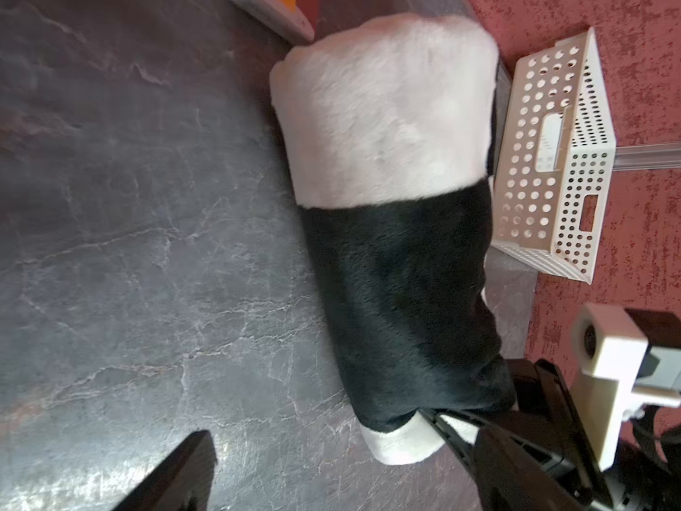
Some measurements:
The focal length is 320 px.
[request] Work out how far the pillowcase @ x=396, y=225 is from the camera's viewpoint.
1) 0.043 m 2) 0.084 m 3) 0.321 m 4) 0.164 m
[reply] 4) 0.164 m
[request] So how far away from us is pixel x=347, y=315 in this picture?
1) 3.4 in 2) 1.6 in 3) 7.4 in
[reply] 3) 7.4 in
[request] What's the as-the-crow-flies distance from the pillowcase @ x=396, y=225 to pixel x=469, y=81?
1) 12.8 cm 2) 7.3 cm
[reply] 2) 7.3 cm
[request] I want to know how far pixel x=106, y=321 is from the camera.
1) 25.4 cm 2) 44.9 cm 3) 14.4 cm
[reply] 3) 14.4 cm
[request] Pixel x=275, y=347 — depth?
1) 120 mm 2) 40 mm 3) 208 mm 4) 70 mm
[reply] 3) 208 mm
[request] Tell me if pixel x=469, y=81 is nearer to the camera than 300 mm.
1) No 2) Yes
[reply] 2) Yes
